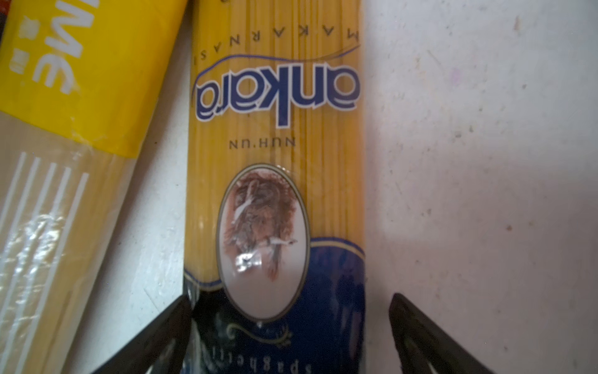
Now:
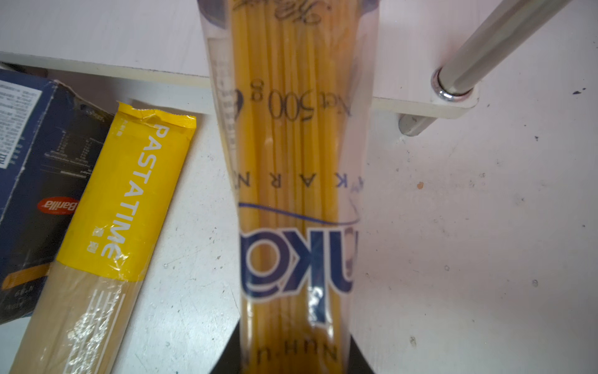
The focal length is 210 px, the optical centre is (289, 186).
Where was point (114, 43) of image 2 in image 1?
out of view
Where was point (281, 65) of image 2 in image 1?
out of view
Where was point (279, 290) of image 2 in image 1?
moved
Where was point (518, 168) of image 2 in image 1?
out of view
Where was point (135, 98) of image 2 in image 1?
out of view
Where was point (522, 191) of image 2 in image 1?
out of view
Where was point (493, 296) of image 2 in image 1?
out of view
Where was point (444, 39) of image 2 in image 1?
out of view
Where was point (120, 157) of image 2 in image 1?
out of view
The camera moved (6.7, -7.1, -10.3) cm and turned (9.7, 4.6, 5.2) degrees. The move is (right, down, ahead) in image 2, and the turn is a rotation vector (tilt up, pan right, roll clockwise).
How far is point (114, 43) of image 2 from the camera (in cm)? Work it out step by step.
In image 1: out of view, so can't triangulate
Depth by eye: about 19.3 cm
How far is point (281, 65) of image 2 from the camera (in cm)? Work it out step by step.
In image 1: out of view, so can't triangulate
Depth by eye: about 6.2 cm
